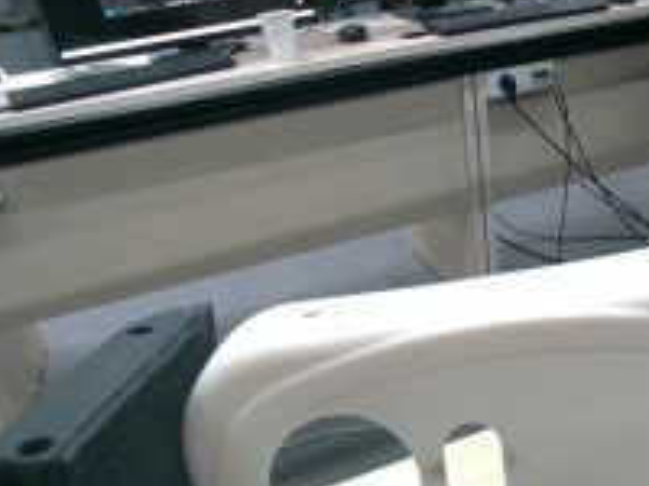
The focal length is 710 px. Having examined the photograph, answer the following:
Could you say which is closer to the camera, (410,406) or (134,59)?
(410,406)

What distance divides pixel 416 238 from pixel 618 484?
2217 millimetres

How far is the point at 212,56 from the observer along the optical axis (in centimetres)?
167.7

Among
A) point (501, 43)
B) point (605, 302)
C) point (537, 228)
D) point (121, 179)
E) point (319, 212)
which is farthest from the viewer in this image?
point (537, 228)

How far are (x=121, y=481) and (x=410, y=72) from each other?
109.1 centimetres

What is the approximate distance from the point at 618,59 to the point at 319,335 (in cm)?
183.4

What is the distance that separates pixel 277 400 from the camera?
79 mm

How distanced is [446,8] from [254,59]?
1.970 feet

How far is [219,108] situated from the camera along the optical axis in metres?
1.033

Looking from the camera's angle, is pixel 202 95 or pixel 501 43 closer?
pixel 202 95

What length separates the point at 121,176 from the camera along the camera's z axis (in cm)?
152.6

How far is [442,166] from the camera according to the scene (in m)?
1.708

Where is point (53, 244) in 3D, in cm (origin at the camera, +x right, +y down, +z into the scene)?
(-53.7, 0.8, 154.1)

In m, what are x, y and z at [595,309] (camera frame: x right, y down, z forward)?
(0.030, 0.007, 0.073)

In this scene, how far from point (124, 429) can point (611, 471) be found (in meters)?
0.055

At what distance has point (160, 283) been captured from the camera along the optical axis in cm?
163.8

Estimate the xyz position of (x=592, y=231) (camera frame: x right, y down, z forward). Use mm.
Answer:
(866, -40, 2185)

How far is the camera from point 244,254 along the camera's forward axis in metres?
1.672

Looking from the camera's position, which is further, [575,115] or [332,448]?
[575,115]

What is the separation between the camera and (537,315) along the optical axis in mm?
74

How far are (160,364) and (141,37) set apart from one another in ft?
6.032

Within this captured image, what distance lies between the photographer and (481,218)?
1.765 meters

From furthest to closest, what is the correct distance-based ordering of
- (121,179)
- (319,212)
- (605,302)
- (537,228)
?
(537,228), (319,212), (121,179), (605,302)
